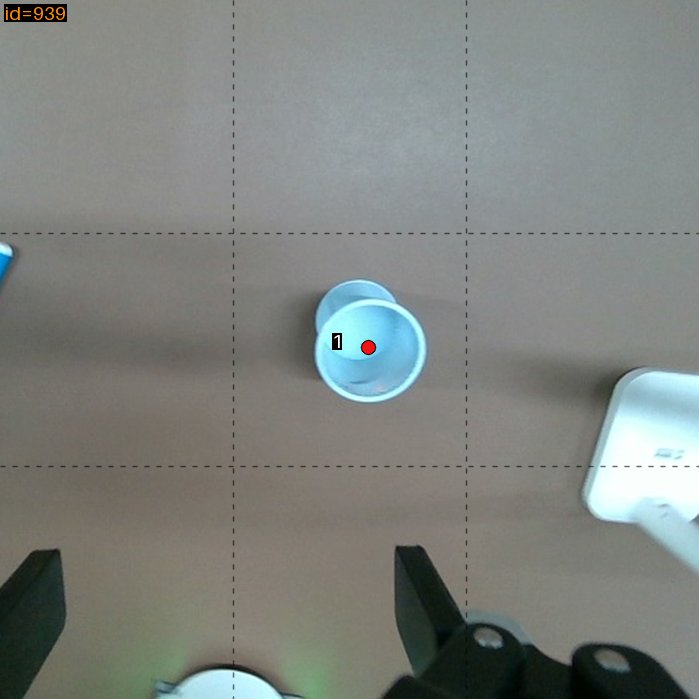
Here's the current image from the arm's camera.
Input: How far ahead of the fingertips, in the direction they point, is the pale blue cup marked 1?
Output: 395 mm
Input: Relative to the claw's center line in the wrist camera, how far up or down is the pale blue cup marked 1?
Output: 19 mm up
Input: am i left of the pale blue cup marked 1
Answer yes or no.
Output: Yes
